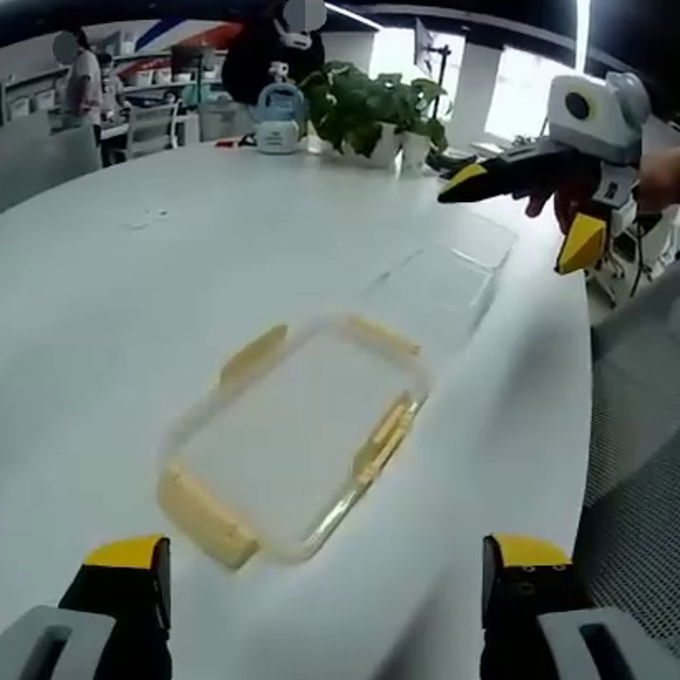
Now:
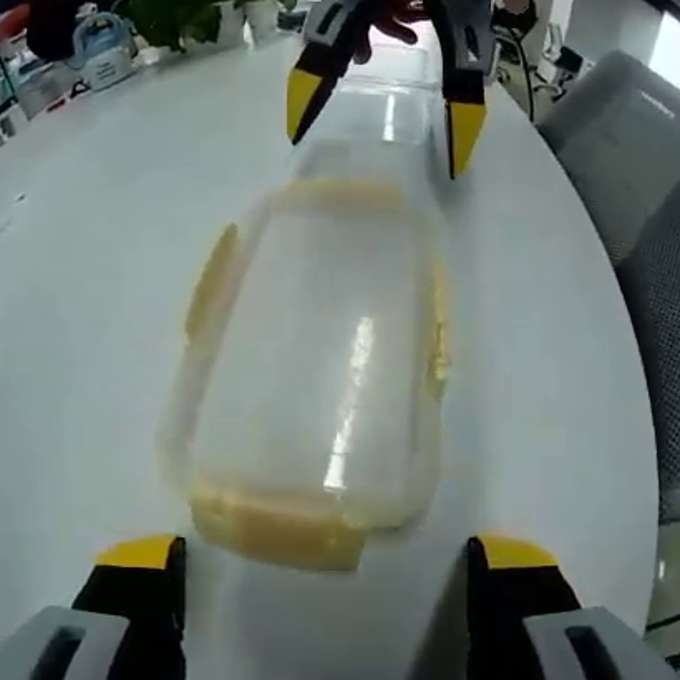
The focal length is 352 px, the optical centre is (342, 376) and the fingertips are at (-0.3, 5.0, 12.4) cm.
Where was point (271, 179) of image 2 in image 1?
[338, 303]
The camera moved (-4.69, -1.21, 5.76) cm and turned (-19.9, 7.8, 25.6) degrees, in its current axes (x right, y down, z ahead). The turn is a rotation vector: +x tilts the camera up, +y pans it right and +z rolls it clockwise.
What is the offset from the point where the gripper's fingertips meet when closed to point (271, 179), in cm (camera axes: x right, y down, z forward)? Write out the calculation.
Same point in image 1: (338, 303)
Lens distortion: too large to triangulate
Estimated depth ≈ 21.5 cm
Right of the camera ≈ -5.0 cm
Down from the camera ≈ -13.7 cm
Offset = (right, down, depth) − fingertips = (-5.0, -13.7, 21.5) − (-0.3, 5.0, 12.4) = (-4.7, -18.7, 9.1) cm
If I closed now, would that point be between the fingertips? no
